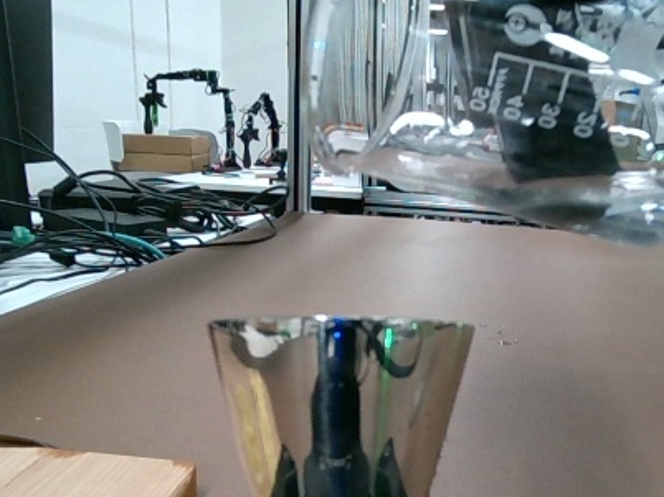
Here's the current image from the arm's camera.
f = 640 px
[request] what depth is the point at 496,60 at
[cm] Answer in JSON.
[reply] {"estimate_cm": 22.5}
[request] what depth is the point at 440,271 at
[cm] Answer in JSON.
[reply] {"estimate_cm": 81.4}
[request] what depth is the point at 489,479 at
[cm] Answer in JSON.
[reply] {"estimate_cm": 31.5}
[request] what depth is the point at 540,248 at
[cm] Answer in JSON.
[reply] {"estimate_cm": 101.1}
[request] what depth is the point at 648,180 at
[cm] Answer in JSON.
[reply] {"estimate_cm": 22.2}
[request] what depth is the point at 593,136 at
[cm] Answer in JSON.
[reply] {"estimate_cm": 22.3}
